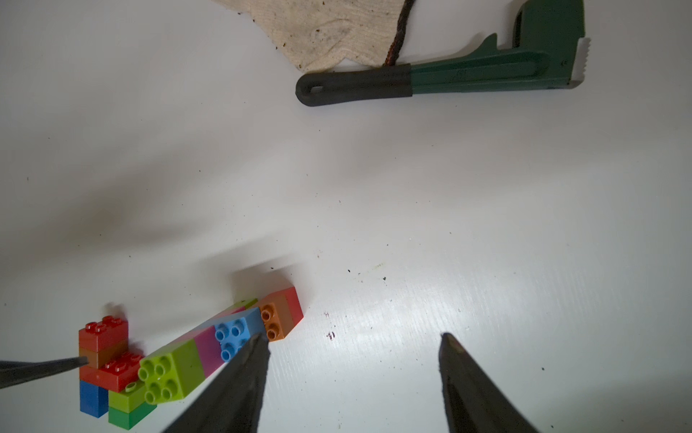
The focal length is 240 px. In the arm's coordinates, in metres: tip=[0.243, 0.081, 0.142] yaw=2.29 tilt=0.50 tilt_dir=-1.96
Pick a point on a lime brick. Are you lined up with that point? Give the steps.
Lime brick: pixel (171, 370)
Spot straight below the gripper: (385, 269)
Gap right in the picture ≈ -0.153 m
Gap up in the picture ≈ -0.064 m
Picture right, in the arm's axes = (cos(yaw), sin(yaw)) = (cos(2.29), sin(2.29)) = (-0.659, 0.752)
Picture up, in the arm's axes = (-sin(yaw), cos(yaw)) = (-0.752, -0.659)
Move = gap right × picture right + gap up × picture up = -0.153 × (-0.659, 0.752) + (-0.064) × (-0.752, -0.659) = (0.149, -0.073) m
Goal = tip + move = (0.243, 0.081) + (0.149, -0.073) = (0.392, 0.008) m
Length of the move = √(0.149² + (-0.073)²) = 0.166 m
Lined up (within 0.02 m)? 0.166 ≥ 0.02, so no
